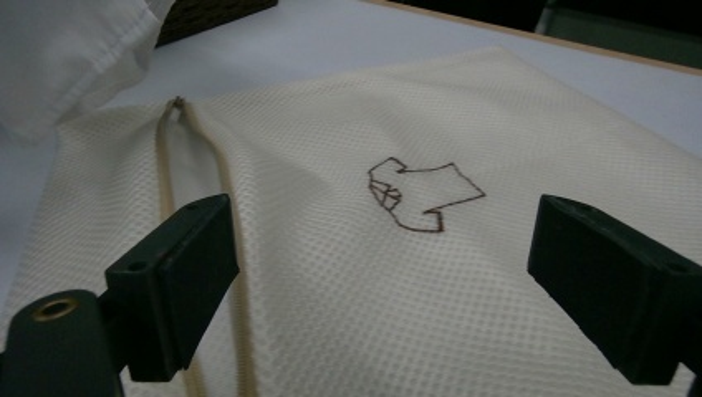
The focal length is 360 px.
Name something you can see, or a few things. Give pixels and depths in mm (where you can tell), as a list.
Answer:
- small brown outline drawing [424,197]: 202 mm
- cord [164,167]
- bag [431,273]: 167 mm

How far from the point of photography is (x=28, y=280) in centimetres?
15.7

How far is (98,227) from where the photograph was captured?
17.3cm

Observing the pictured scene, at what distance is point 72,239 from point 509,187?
0.23 meters

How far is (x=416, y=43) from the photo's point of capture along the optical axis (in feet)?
1.23

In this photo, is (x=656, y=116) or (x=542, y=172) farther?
(x=656, y=116)

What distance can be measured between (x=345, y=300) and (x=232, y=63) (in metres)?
0.27

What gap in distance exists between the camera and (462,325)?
5.88 inches

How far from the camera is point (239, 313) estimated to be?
144 mm

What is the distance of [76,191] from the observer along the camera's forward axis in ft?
0.65

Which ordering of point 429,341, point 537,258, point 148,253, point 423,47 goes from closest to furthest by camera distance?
point 148,253 < point 537,258 < point 429,341 < point 423,47

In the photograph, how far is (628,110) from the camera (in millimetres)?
289

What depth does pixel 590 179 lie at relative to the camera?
0.22m

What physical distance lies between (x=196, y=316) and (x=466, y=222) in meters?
0.15

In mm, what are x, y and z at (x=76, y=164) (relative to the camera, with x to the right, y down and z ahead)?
(-166, -20, 217)

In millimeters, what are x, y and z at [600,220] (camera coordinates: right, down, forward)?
(56, 5, 80)

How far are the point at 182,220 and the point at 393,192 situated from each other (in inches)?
5.35

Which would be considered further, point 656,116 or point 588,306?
point 656,116
